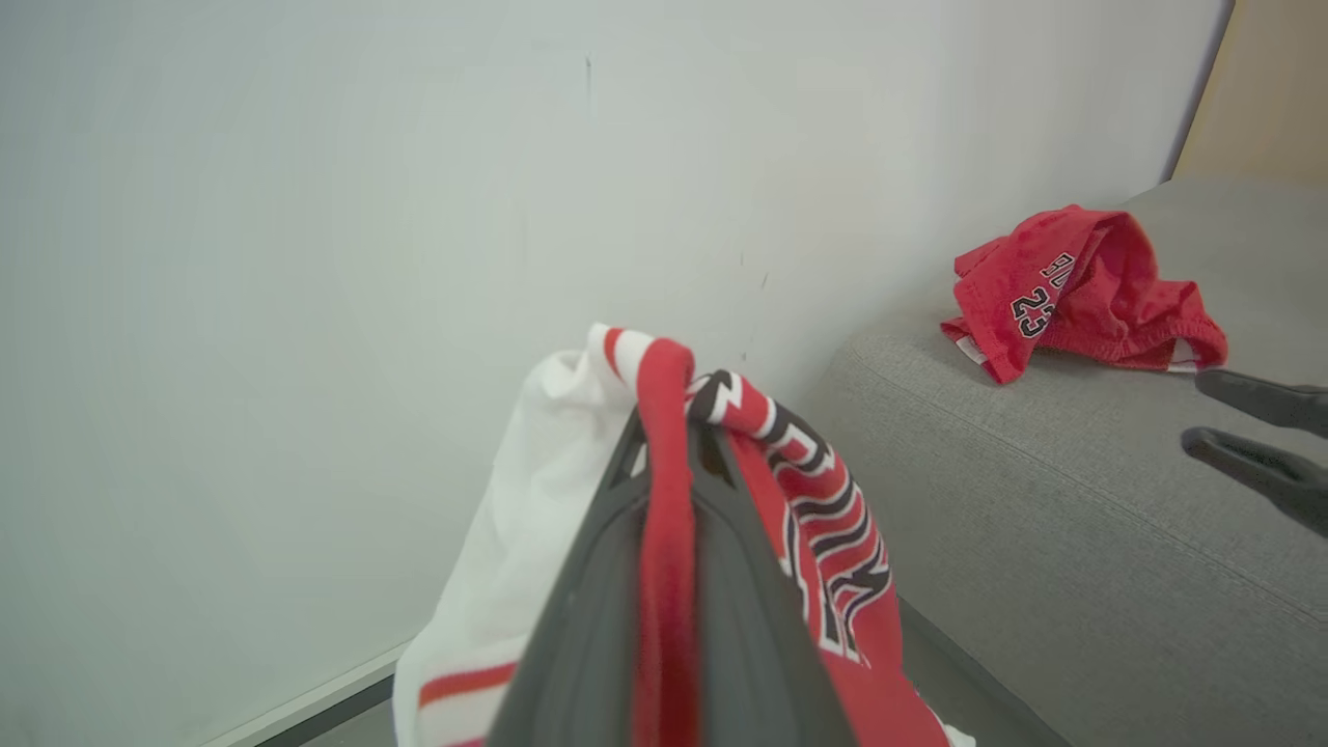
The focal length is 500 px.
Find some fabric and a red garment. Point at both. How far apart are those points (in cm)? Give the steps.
Fabric: at (583, 390), depth ≈ 12.4 cm
Red garment: at (1072, 268), depth ≈ 39.5 cm
Difference across the image ≈ 36.2 cm
Depth difference = 39.5 − 12.4 = 27.1 cm
Total distance = √(difference across the image² + depth difference²) = √(36.2² + 27.1²) = 45.2 cm
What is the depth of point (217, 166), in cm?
30.9
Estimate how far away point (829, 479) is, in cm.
13.1
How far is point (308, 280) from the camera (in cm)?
36.5
